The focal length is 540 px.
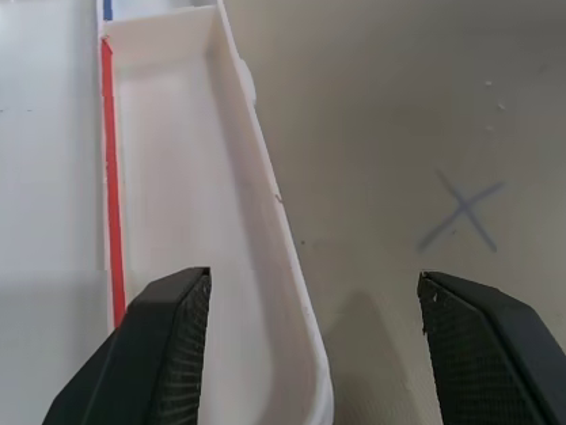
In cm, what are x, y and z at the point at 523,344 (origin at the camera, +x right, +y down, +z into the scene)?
(3.1, 1.7, 6.8)

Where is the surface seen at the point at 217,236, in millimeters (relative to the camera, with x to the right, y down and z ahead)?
(-17, 6, 135)

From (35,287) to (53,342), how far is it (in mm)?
16

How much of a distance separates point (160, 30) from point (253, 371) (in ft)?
0.368

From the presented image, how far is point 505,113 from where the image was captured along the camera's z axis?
0.160m

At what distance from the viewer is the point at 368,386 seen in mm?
108

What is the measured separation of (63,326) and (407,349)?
77mm

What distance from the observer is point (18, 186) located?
144 mm

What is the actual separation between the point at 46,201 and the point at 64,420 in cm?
9.2

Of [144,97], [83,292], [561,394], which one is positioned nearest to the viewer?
[561,394]

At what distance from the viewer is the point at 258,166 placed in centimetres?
13.9

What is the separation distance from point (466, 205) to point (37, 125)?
0.126 metres

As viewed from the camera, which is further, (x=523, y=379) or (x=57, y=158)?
(x=57, y=158)

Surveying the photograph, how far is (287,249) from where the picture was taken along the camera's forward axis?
0.114 m

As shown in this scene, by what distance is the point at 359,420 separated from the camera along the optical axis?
10.3 cm

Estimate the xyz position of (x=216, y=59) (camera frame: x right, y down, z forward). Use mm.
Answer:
(-21, -49, 174)

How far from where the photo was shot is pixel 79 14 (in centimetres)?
19.4

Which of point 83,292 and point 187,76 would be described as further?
point 187,76

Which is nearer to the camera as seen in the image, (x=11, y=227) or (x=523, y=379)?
(x=523, y=379)

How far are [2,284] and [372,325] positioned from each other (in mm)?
88

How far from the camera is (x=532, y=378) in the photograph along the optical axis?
63 millimetres

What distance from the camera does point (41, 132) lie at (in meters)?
0.159

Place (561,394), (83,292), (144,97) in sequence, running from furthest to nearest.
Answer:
(144,97) → (83,292) → (561,394)
